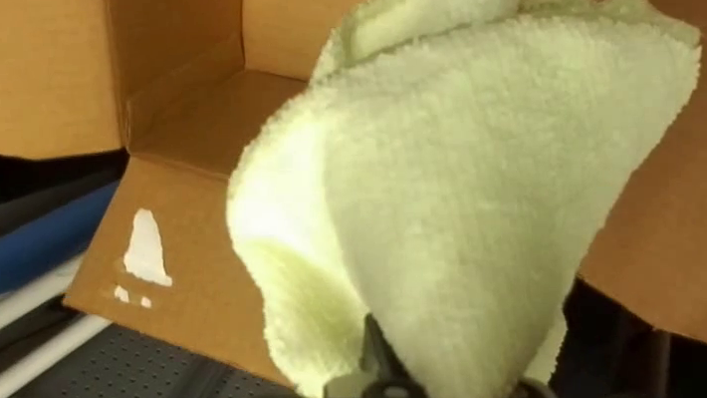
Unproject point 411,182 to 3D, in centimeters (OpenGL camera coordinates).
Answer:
(1.1, 0.3, -15.0)

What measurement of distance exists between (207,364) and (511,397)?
0.99 metres

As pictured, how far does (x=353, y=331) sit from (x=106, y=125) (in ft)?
1.11

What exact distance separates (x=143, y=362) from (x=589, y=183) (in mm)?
1018

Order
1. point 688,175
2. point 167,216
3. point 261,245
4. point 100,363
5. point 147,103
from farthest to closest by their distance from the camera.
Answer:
1. point 100,363
2. point 147,103
3. point 167,216
4. point 688,175
5. point 261,245

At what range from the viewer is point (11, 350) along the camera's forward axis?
3.384 ft

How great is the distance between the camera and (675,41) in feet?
0.57

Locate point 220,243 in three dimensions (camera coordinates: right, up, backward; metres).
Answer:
(-0.080, -0.027, -0.432)

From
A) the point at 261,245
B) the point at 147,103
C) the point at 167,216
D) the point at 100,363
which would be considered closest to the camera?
the point at 261,245

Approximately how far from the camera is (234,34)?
578 mm

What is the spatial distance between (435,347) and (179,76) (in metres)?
0.42

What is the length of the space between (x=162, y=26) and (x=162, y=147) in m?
0.08

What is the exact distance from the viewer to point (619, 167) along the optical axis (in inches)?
6.36

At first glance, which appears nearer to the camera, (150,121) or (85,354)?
(150,121)

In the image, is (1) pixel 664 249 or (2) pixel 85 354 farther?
(2) pixel 85 354

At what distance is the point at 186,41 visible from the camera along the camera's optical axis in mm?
513

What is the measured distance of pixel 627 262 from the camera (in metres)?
0.36

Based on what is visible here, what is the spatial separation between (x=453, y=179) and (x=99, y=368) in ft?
3.40

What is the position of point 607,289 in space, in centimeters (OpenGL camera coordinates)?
(12.6, -4.6, -37.6)

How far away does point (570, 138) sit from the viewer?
0.16m

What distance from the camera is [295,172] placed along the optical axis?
166 millimetres

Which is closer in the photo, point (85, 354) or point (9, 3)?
point (9, 3)

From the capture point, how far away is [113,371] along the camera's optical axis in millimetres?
1061
